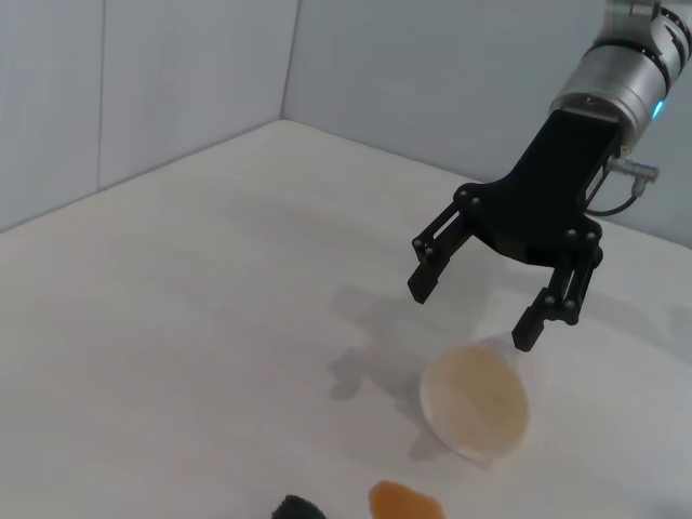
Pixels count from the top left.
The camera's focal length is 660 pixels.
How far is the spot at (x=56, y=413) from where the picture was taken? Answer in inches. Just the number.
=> 14.7
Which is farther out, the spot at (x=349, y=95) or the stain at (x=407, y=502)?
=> spot at (x=349, y=95)
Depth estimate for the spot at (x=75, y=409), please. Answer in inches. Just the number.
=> 15.0
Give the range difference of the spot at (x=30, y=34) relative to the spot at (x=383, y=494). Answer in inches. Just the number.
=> 4.0
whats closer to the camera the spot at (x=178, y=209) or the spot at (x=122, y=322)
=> spot at (x=122, y=322)
